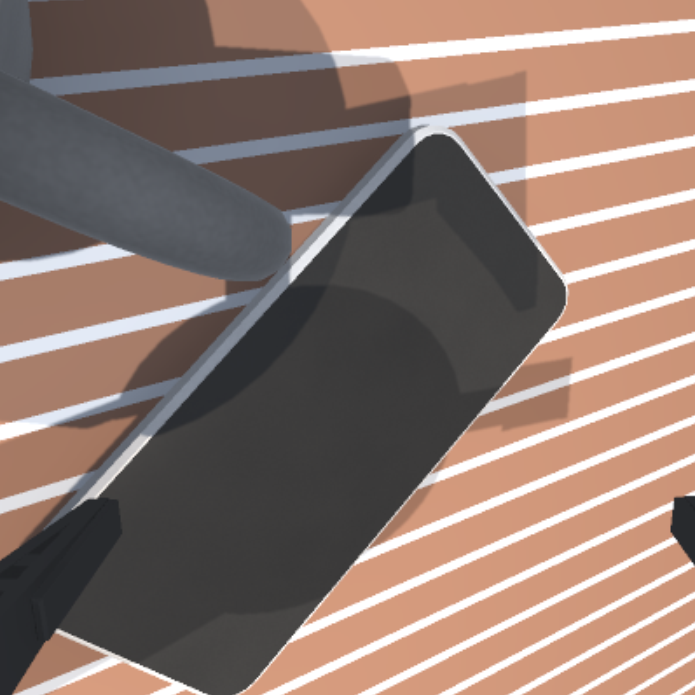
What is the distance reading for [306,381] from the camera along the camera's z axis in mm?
169

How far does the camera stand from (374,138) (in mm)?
165

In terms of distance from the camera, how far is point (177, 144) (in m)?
0.148

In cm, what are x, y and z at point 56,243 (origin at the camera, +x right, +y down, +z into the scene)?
(-6.2, -2.2, 14.5)

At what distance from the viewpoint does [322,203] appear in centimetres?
16.5

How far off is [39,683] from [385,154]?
157 millimetres

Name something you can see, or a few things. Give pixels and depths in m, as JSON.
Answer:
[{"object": "phone", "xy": [315, 419], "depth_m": 0.173}]

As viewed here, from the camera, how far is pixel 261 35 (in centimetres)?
14.8

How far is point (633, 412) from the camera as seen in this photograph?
23.3 cm

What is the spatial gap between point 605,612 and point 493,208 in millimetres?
175

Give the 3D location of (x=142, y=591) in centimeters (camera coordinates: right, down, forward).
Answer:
(-5.0, 5.9, 16.9)

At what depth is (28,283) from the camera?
5.73 inches

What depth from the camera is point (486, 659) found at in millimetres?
240
